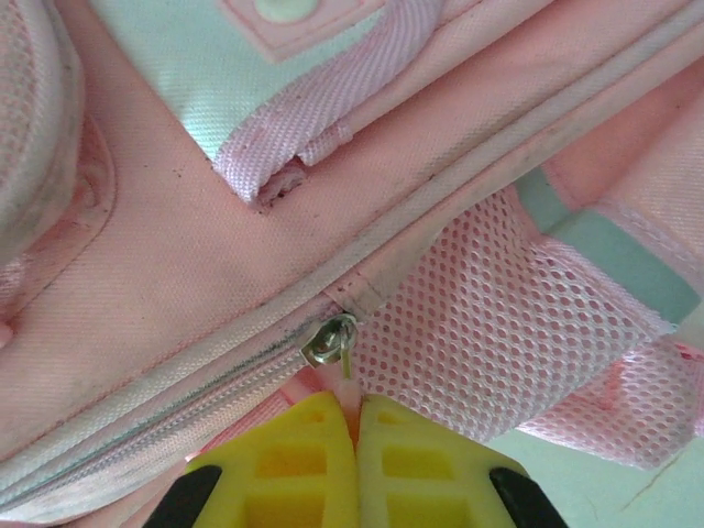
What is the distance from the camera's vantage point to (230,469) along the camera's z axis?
63 millimetres

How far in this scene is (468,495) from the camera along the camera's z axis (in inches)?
2.28

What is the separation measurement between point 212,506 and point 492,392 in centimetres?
8.3

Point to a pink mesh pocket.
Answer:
[495, 331]

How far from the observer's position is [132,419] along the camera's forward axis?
96 millimetres

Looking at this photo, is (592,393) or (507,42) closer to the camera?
(507,42)

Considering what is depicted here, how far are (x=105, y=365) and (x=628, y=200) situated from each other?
0.452 feet

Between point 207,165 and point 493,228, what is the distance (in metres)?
0.078

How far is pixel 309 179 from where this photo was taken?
0.099 metres

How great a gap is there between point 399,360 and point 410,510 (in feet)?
0.200

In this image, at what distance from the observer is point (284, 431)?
7.4cm

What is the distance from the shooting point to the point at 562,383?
4.54 inches

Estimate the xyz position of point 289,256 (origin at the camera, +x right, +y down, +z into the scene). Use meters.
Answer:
(-0.014, -0.002, 0.099)

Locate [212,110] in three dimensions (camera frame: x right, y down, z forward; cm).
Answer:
(-3.0, -3.4, 9.4)

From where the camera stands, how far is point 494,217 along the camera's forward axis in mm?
122

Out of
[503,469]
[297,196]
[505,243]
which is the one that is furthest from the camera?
[505,243]

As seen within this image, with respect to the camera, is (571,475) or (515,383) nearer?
(515,383)

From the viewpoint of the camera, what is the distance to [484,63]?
0.101 m
